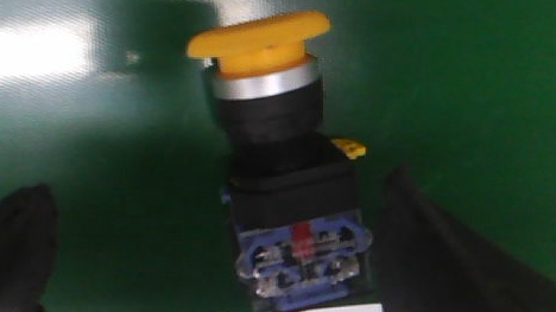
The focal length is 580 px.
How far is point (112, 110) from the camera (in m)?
0.174
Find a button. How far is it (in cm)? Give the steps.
Pixel: (286, 169)
Opposite edges: (258, 19), (322, 307)
Size in pixels = sqrt((322 - 258)^2 + (307 - 19)^2) = 295 px
Physical size: about 7.8 cm
Depth = focal length * physical size / size in pixels = 580 * 7.8 / 295 = 15.3 cm
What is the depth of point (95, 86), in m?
0.173
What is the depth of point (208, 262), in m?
0.182
